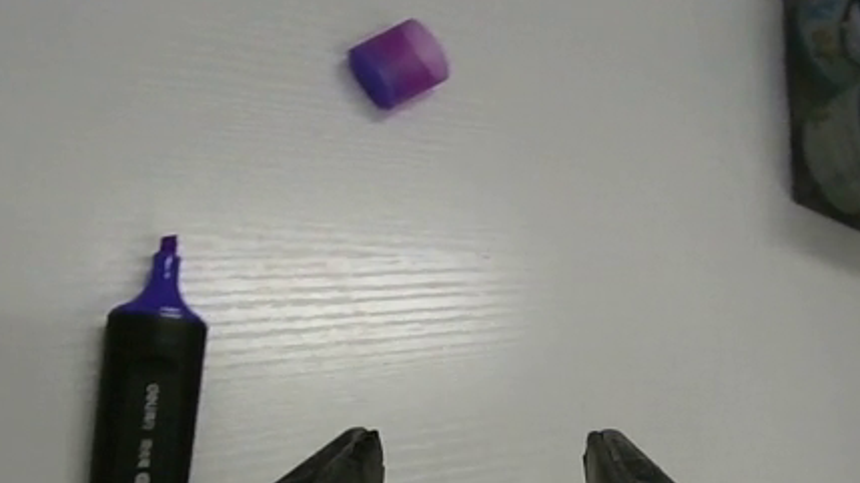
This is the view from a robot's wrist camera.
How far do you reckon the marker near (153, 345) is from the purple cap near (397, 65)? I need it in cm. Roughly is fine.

14 cm or so.

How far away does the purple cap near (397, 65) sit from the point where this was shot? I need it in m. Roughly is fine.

It's roughly 0.28 m from the lens.

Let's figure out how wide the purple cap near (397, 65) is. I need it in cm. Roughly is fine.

3 cm wide.

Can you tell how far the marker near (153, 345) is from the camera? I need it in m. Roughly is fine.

Estimated at 0.22 m.

